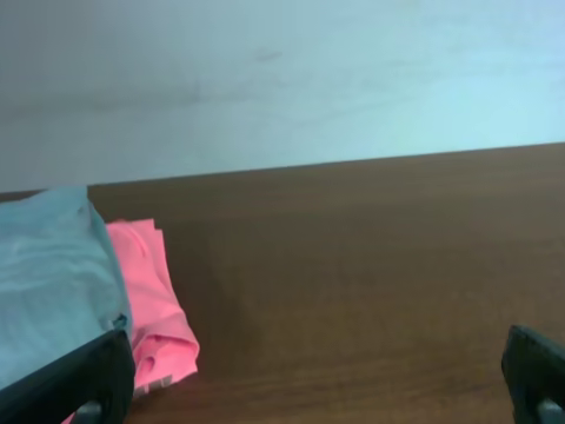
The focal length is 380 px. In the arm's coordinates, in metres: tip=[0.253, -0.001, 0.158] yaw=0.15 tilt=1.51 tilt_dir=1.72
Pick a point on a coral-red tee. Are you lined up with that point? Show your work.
Coral-red tee: at (155, 307)
Going straight down, the gripper lands: below the picture
Error right in the picture: about -0.138 m
Error up in the picture: about 0.157 m
Picture right, in the arm's axes = (cos(yaw), sin(yaw)) = (cos(0.15), sin(0.15)) = (0.989, 0.149)
Picture up, in the arm's axes = (-sin(yaw), cos(yaw)) = (-0.149, 0.989)
Move = error right * picture right + error up * picture up = -0.138 * (0.989, 0.149) + 0.157 * (-0.149, 0.989) = (-0.160, 0.135) m
Goal = tip + move = (0.253, -0.001) + (-0.160, 0.135) = (0.093, 0.134) m
Distance to move = sqrt((-0.160)^2 + 0.135^2) = 0.209 m
Lined up (within 0.02 m)? 0.209 >= 0.02, so no
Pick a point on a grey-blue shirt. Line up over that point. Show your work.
Grey-blue shirt: at (14, 289)
Going straight down, the gripper lands: below the picture
Error right in the picture: about -0.202 m
Error up in the picture: about 0.122 m
Picture right, in the arm's axes = (cos(yaw), sin(yaw)) = (cos(0.15), sin(0.15)) = (0.989, 0.149)
Picture up, in the arm's axes = (-sin(yaw), cos(yaw)) = (-0.149, 0.989)
Move = error right * picture right + error up * picture up = -0.202 * (0.989, 0.149) + 0.122 * (-0.149, 0.989) = (-0.218, 0.091) m
Goal = tip + move = (0.253, -0.001) + (-0.218, 0.091) = (0.035, 0.090) m
Distance to move = sqrt((-0.218)^2 + 0.091^2) = 0.236 m
Lined up before moving (within 0.02 m)? 0.236 >= 0.02, so no
